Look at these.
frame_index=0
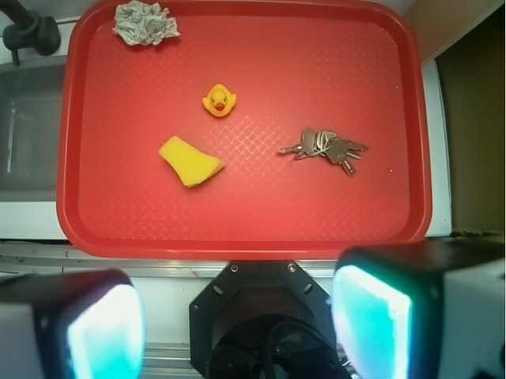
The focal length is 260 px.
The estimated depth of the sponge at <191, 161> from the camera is 10.3 inches.
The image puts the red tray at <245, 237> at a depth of 11.0 inches.
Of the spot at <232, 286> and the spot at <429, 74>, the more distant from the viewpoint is the spot at <429, 74>.
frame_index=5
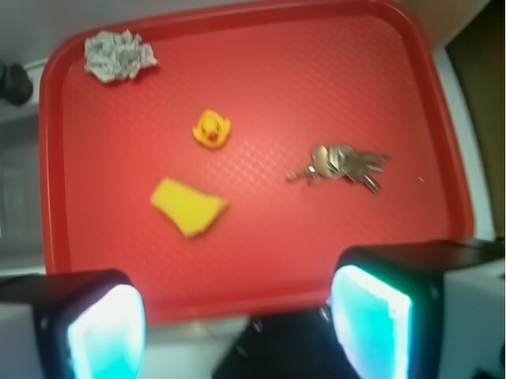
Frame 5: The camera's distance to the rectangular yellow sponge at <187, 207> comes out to 8.8 inches.
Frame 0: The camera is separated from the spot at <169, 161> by 10.5 inches.
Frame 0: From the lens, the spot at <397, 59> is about 11.8 inches away.
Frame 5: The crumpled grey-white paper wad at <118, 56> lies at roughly 9.2 inches from the camera.
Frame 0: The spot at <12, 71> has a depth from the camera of 11.4 inches.
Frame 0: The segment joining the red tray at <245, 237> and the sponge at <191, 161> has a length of 3.9 inches.
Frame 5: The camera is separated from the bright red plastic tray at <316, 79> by 10.2 inches.
